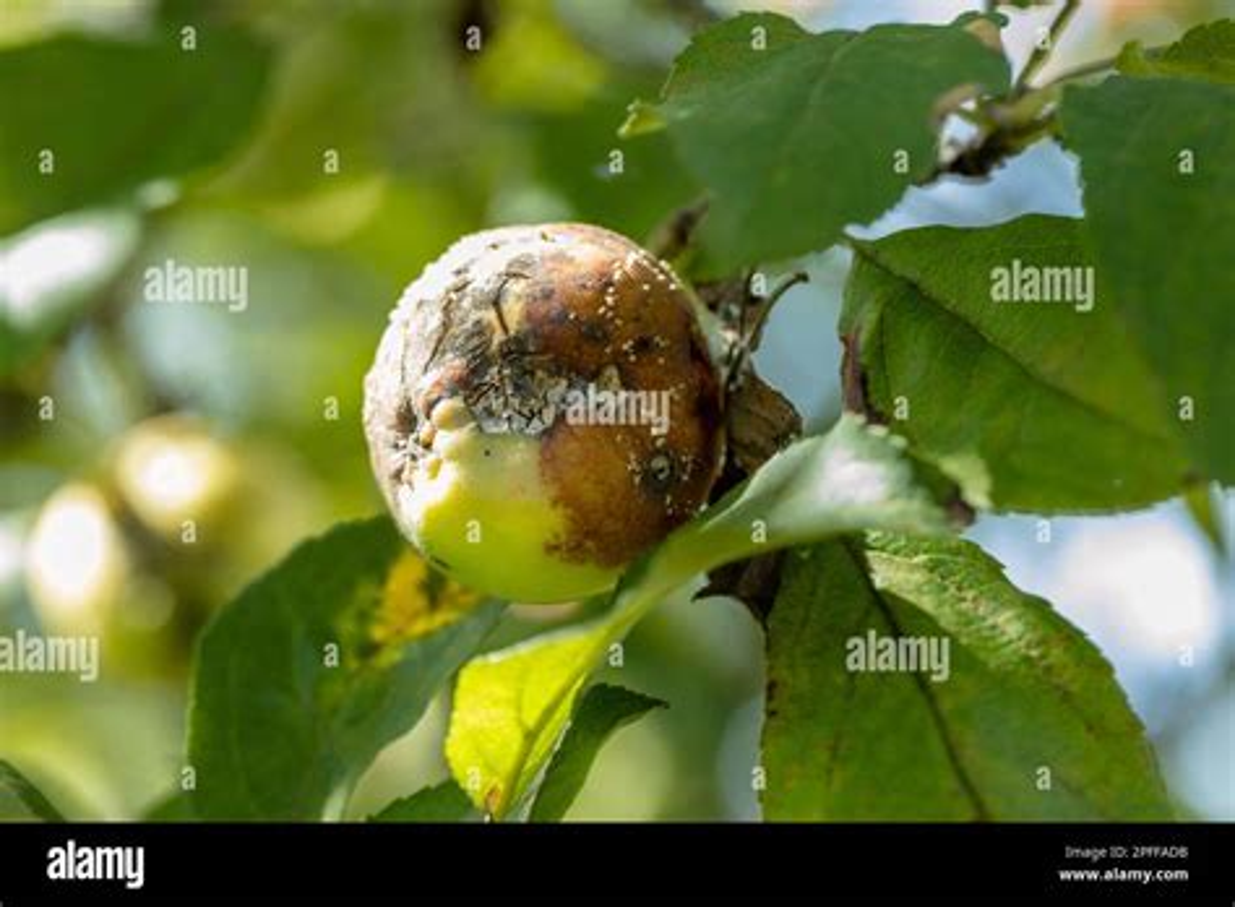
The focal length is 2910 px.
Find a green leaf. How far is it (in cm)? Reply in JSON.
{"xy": [723, 532], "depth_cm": 46.8}
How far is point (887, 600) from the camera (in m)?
0.53
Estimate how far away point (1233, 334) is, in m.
0.46
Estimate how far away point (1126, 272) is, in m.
0.46
